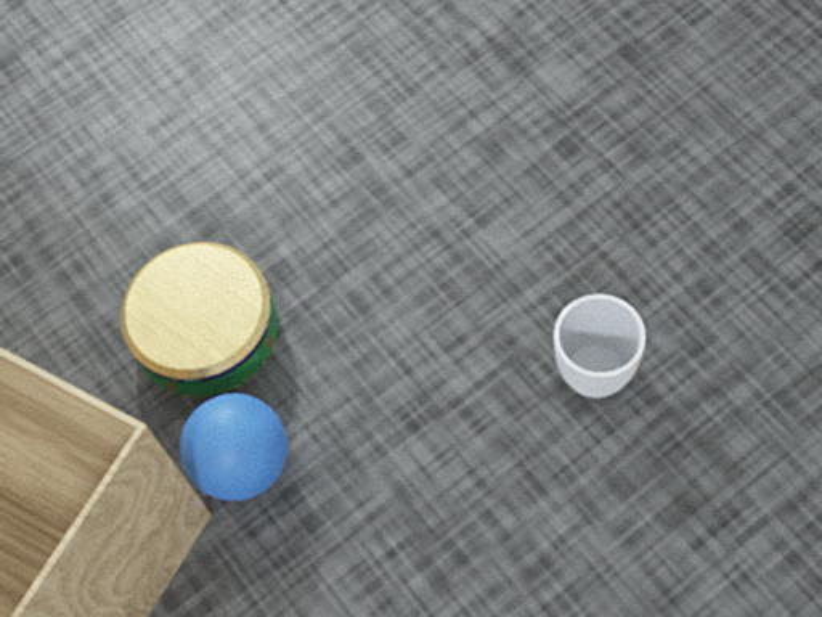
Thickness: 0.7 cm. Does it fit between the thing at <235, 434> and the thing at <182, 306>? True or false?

true

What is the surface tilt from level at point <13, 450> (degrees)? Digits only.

0

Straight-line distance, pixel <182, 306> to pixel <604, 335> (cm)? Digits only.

23.7

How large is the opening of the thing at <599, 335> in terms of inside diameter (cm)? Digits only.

4.3

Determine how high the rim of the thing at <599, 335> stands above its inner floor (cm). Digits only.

4.7

